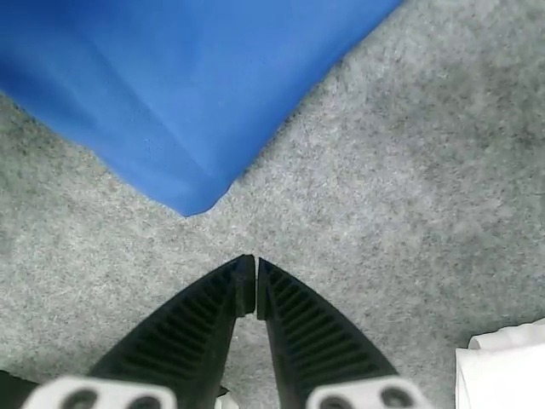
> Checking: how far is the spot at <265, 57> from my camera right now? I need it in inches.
Approx. 6.6 inches
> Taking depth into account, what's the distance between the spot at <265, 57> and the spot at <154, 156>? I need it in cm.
Approx. 6.7 centimeters
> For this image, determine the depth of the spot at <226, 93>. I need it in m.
Approx. 0.173 meters
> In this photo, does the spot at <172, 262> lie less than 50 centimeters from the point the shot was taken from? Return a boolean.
True
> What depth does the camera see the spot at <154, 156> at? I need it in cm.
Approx. 17.7 centimeters
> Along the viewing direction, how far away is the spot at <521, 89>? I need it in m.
Approx. 0.182 meters
